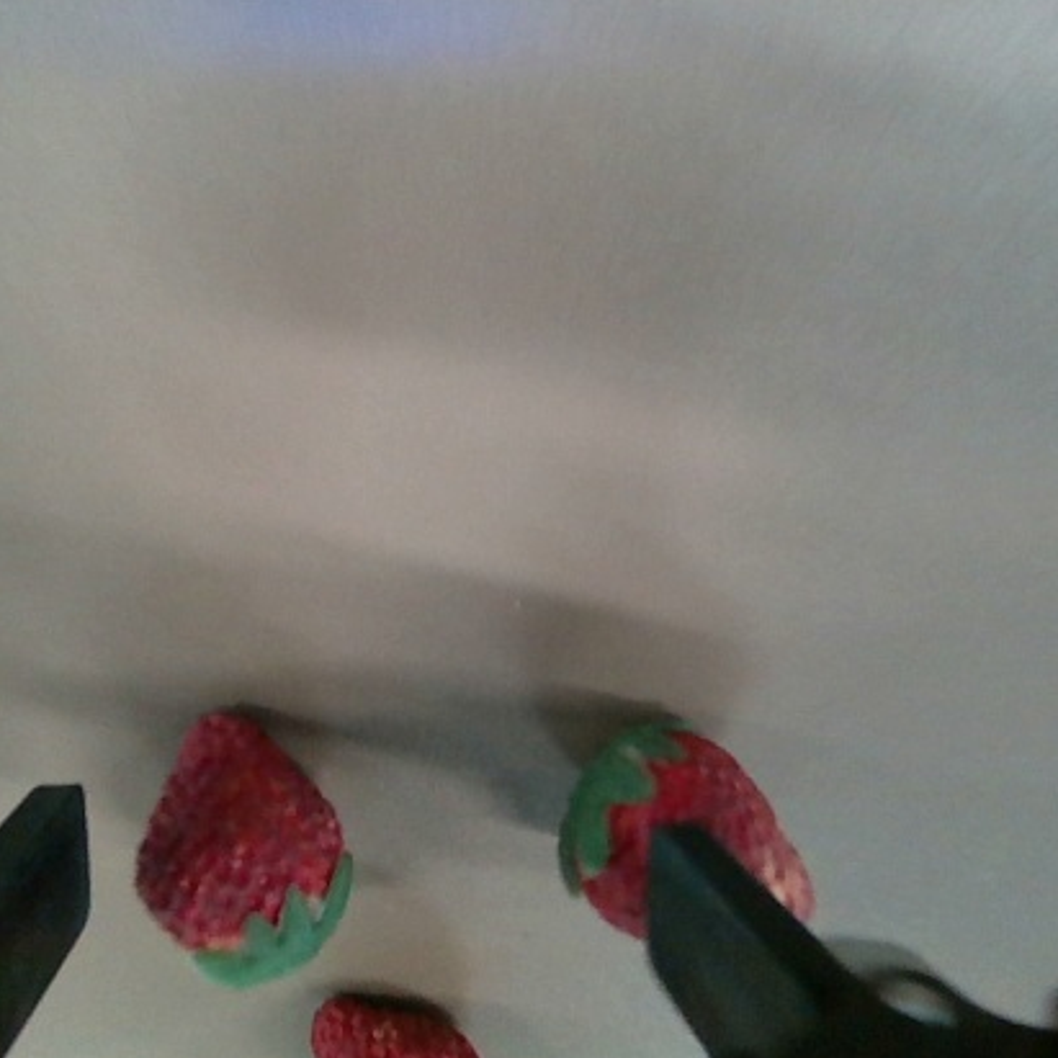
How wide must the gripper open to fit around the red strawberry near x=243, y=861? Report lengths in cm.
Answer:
3.2
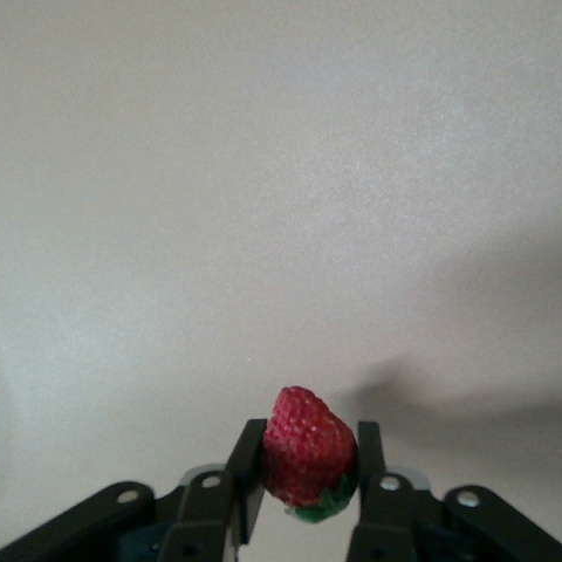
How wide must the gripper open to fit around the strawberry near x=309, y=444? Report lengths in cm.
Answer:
2.7
